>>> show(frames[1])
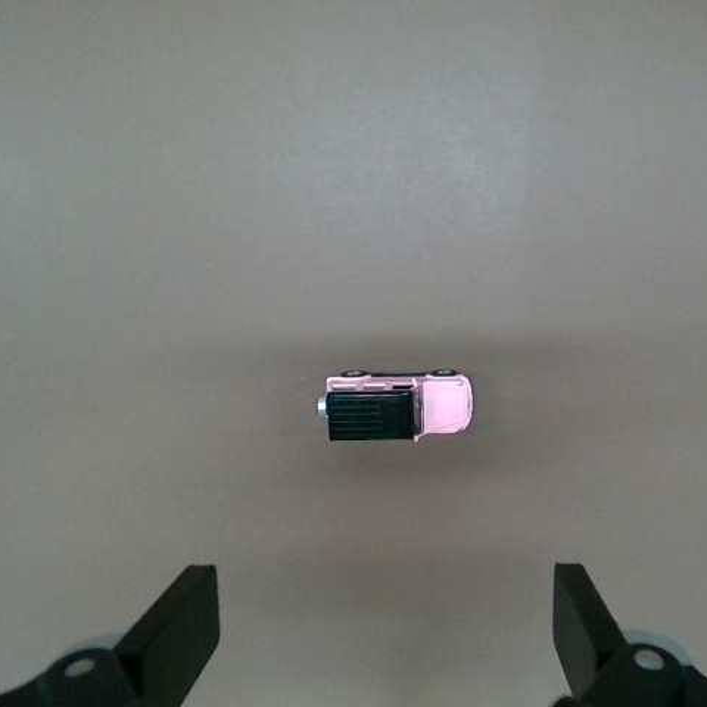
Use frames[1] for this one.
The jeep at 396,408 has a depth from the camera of 466 mm.
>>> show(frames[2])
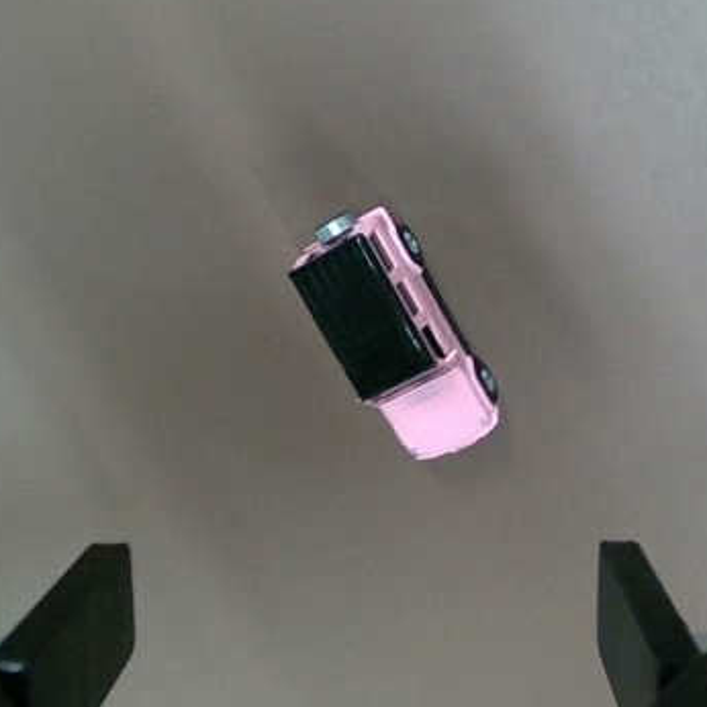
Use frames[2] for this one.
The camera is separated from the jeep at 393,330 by 358 mm.
